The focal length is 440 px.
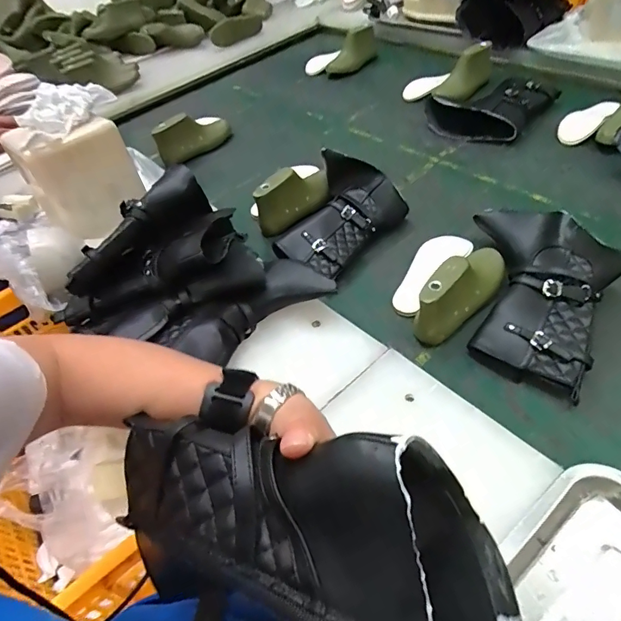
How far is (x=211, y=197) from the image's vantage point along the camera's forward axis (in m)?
0.821

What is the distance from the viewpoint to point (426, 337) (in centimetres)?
55.3

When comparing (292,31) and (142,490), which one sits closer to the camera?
(142,490)

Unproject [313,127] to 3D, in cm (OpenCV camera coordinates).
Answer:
(0.7, -39.9, 95.5)

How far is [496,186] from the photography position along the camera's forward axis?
767 mm

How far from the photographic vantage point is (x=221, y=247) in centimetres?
54.1

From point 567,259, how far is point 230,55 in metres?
1.149

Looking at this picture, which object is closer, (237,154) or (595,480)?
(595,480)

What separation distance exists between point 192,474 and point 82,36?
132.3 centimetres

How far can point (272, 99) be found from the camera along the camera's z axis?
1.068 metres

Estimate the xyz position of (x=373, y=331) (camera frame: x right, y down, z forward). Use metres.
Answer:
(0.085, 0.029, 0.586)

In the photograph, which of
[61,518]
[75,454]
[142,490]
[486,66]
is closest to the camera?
[142,490]

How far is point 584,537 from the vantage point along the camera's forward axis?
36.1cm

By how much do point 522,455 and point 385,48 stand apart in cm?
114.0

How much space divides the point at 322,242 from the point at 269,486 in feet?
1.570

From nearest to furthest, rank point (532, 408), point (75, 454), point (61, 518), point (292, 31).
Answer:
point (532, 408) → point (61, 518) → point (75, 454) → point (292, 31)

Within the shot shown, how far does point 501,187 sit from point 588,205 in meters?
0.137

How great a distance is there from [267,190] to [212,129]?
1.164 feet

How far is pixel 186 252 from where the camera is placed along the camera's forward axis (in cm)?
51.5

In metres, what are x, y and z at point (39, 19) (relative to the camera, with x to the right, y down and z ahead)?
(-0.711, -0.764, 1.148)

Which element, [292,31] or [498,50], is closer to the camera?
[498,50]

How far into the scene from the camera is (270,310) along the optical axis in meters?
0.558

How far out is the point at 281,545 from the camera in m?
0.209
